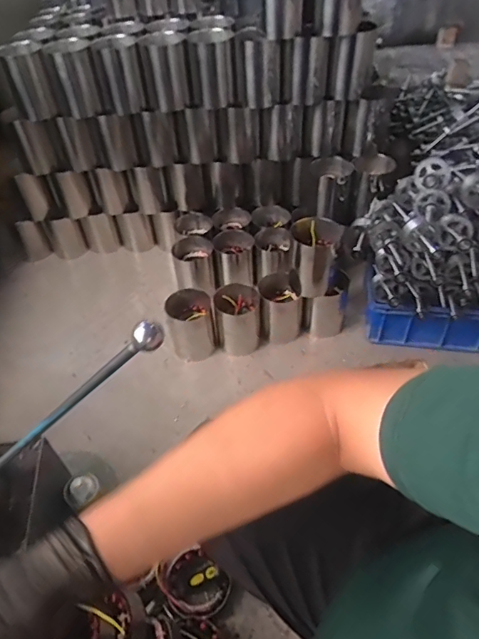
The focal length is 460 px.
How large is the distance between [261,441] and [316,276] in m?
0.922

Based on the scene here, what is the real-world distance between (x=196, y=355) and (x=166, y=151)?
61.9 centimetres

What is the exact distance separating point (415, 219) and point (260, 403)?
786 millimetres

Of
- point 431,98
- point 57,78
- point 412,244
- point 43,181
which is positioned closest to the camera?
point 412,244

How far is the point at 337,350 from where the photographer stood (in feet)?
4.097

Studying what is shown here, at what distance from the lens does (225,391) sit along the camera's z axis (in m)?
1.183

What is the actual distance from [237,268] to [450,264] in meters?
0.599

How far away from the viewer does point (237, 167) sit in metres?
1.432

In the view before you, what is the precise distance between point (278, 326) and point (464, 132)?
855 millimetres

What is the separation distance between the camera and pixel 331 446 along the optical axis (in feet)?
1.235

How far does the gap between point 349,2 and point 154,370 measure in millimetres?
1024

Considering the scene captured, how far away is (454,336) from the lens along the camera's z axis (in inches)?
46.60

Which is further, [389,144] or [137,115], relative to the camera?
[389,144]

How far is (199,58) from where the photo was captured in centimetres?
118.3

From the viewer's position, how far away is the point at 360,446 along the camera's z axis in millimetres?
364

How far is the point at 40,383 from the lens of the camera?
1.220m

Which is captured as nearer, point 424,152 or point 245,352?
point 245,352

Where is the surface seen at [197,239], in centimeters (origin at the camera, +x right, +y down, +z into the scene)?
(-12.7, -24.5, 141.8)

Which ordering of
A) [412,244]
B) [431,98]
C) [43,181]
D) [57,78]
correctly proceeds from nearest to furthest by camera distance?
[412,244] → [57,78] → [43,181] → [431,98]

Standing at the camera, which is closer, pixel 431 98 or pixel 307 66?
pixel 307 66

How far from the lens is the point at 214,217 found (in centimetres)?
146.6

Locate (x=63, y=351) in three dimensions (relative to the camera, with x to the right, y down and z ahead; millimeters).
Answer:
(-498, 90, 1311)

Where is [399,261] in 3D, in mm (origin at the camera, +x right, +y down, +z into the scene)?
(373, -135, 1083)
